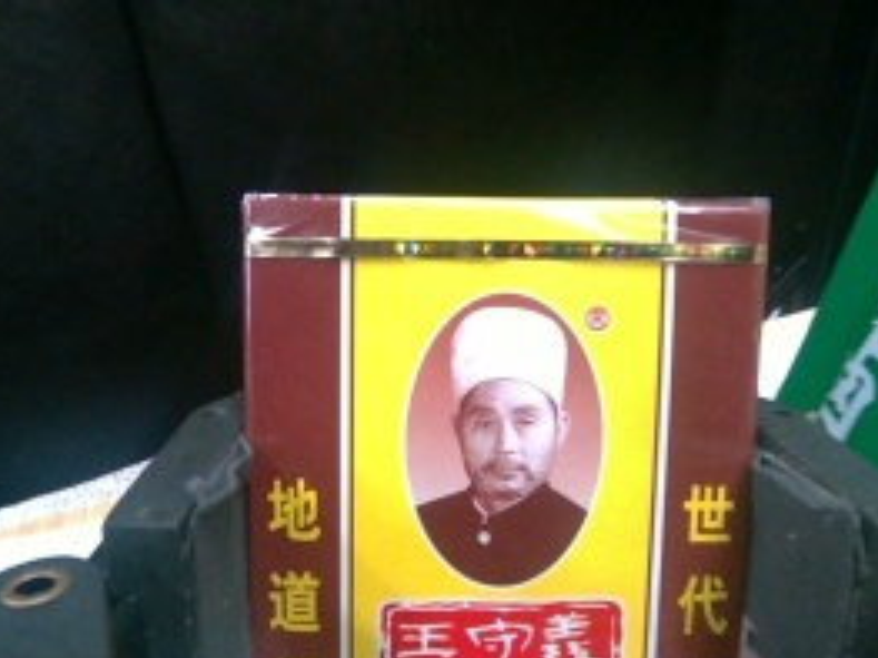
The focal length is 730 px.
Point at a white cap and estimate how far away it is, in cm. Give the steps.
Pixel: (509, 342)
Edges: (452, 354), (565, 358)
Size in pixels = sqrt((565 - 452)^2 + (358 - 354)^2) = 113 px
True size: about 1.3 cm
Depth = focal length * true size / size in pixels = 730 * 1.3 / 113 = 8.4 cm
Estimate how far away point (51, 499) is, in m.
1.19
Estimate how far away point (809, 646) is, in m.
0.07
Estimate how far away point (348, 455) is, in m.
0.08
